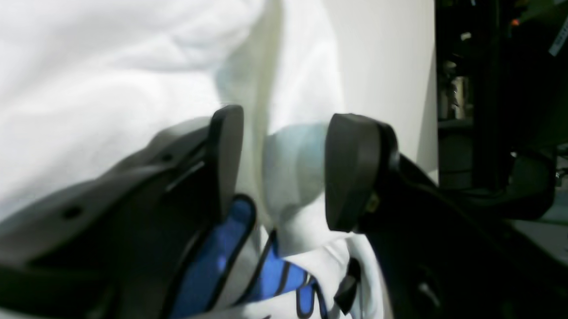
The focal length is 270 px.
Estimate depth: pixel (235,36). Use cm. Answer: ~13 centimeters
Estimate depth: pixel (231,59). Use cm. Answer: ~13 centimeters
Estimate depth: pixel (370,155). Use cm. Answer: ~8 centimeters
Estimate depth: pixel (269,176). Use cm. Answer: ~13 centimeters
